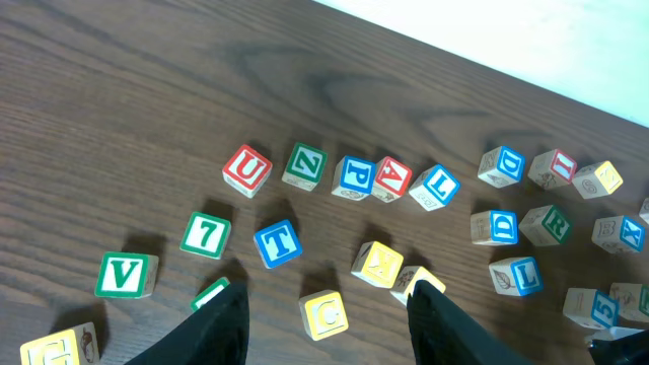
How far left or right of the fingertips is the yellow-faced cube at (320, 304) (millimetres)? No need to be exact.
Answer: left by 4 mm
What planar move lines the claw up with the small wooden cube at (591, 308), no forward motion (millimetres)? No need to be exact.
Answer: right by 258 mm, down by 178 mm
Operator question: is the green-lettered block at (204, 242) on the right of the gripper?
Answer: nope
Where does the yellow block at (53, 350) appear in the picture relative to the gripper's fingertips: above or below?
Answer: below
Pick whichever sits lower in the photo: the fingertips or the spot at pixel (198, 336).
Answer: the spot at pixel (198, 336)
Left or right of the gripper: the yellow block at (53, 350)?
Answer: left
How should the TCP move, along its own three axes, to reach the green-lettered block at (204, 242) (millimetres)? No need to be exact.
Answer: left by 92 mm, down by 77 mm, forward by 132 mm
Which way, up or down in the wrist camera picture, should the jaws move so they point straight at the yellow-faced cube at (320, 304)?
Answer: down
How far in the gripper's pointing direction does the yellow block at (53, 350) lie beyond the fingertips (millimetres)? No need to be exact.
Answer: ~70 mm
